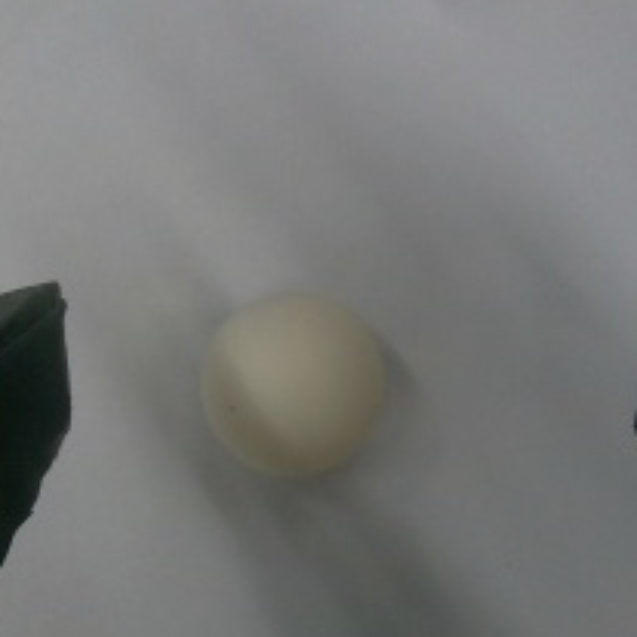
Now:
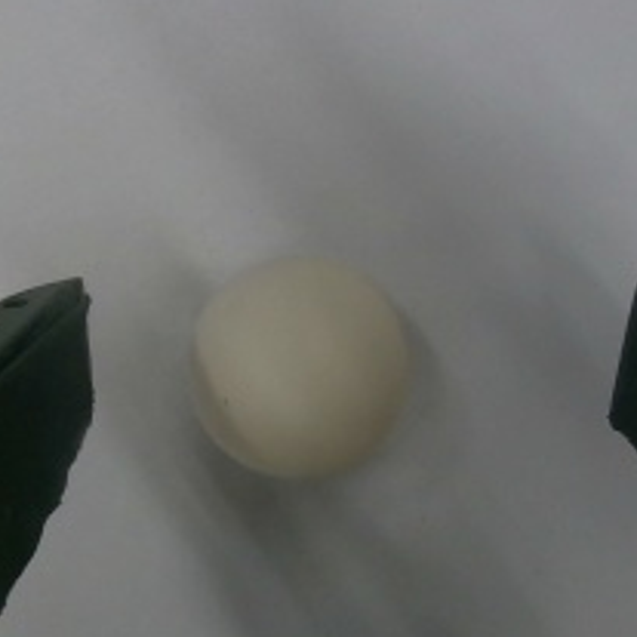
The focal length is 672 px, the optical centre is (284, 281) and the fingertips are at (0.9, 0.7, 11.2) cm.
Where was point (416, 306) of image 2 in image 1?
[395, 332]
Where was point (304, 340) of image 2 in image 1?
[295, 355]
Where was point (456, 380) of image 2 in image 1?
[435, 397]
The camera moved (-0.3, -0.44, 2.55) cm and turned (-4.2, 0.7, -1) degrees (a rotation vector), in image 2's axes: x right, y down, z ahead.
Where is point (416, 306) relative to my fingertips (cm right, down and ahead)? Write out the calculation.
Same point in image 1: (395, 332)
Lens distortion: small
Without the rotation = (395, 332) rotated by (4.2, -0.7, 1) degrees = (386, 284)
Parallax in x = 386 - 416 = -30 px
Pixels from centre = 386 - 284 = 102 px
Depth = (focal length * move right - pixels from centre * move ahead) / parallax = (672 * (-0.3) - 102 * 2.55) / (-30) = (-201.6 - 260.1) / (-30) = -461.7 / (-30) = 15.4 cm
Right of the camera = (x - centre x) * depth / focal length = (416 - 284) * 15.4 / 672 = 3.0 cm
Down from the camera = (y - centre y) * depth / focal length = (306 - 281) * 15.4 / 672 = 0.6 cm
From the fingertips = (right, down, depth) - fingertips = (3.0, 0.6, 15.4) - (0.9, 0.7, 11.2) = (2.1, -0.1, 4.2) cm
Is that point where the fingertips would close? no
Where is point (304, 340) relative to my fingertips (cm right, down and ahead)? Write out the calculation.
Same point in image 1: (295, 355)
Lens distortion: small
Without the rotation = (295, 355) rotated by (4.2, -0.7, 1) degrees = (286, 306)
Parallax in y = 306 - 340 = -34 px
Pixels from centre = 306 - 281 = 25 px
Depth = (focal length * move down - pixels from centre * move ahead) / parallax = (672 * (-0.44) - 25 * 2.55) / (-34) = (-295.68 - 63.75) / (-34) = -359.43 / (-34) = 10.6 cm
Right of the camera = (x - centre x) * depth / focal length = (304 - 284) * 10.6 / 672 = 0.3 cm
Down from the camera = (y - centre y) * depth / focal length = (340 - 281) * 10.6 / 672 = 0.9 cm
From the fingertips = (right, down, depth) - fingertips = (0.3, 0.9, 10.6) - (0.9, 0.7, 11.2) = (-0.6, 0.2, -0.6) cm
Is that point where the fingertips would close? yes
